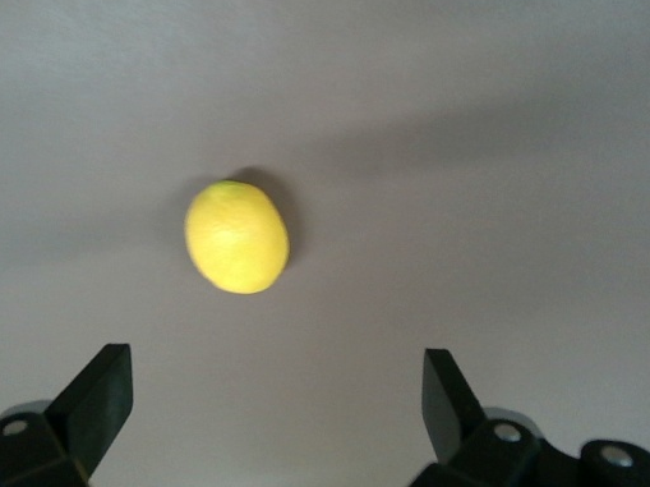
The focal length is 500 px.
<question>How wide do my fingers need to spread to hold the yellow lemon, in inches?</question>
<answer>Somewhere near 2.8 inches.</answer>
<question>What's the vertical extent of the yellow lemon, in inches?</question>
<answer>It's 2.3 inches tall.</answer>
